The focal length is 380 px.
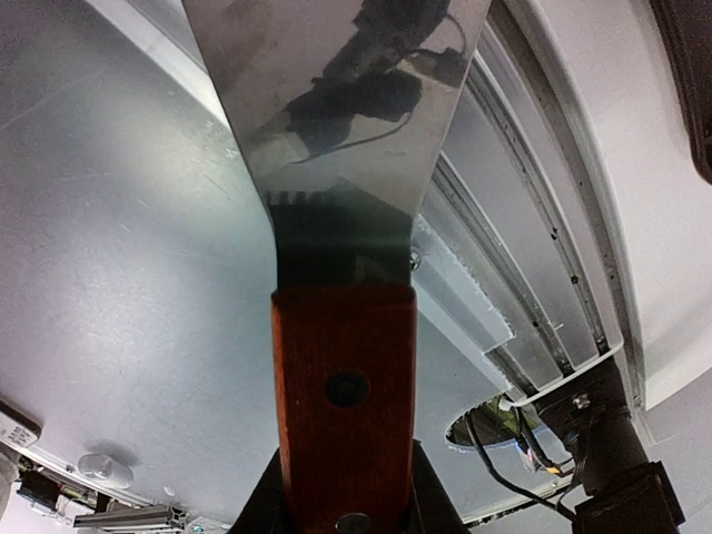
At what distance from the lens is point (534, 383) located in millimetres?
230

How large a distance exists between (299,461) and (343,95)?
0.223ft

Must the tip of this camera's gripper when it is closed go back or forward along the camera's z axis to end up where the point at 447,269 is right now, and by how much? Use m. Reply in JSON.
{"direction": "forward", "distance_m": 0.066}

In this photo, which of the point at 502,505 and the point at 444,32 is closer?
the point at 444,32

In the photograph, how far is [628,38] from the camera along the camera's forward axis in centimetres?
10.8

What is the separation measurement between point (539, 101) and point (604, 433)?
0.884 feet

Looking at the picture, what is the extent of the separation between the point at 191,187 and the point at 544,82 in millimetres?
140

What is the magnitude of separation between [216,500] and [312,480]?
364 mm

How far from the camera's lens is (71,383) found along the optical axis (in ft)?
0.65

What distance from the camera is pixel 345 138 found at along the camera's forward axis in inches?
2.71

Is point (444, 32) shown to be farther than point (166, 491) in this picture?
No

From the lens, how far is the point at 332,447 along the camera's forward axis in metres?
0.06

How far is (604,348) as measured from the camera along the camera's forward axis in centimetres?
21.7

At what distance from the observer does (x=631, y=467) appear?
0.21m

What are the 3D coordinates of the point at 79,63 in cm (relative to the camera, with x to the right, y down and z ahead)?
(-9.0, -6.8, 9.4)

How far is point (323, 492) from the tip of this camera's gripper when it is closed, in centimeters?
3.1

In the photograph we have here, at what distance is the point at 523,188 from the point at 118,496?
53.4cm

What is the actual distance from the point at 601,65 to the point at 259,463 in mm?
333

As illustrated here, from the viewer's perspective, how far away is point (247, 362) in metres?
0.19

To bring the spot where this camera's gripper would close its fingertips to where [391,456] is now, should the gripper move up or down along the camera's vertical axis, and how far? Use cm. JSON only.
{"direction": "up", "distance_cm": 1.7}

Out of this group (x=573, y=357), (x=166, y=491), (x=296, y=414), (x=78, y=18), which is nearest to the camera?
(x=296, y=414)

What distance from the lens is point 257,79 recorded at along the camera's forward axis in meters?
0.07

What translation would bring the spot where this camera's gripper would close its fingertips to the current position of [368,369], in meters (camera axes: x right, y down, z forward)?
(0.004, -0.035, -0.030)

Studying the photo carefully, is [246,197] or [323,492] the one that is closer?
[323,492]

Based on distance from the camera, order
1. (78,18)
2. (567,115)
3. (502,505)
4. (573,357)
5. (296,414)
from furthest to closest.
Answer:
(502,505)
(573,357)
(567,115)
(78,18)
(296,414)

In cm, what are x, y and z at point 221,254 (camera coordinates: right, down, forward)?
(-5.0, -0.5, 14.7)

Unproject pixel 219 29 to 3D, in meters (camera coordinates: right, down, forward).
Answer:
(-0.025, -0.046, 0.061)
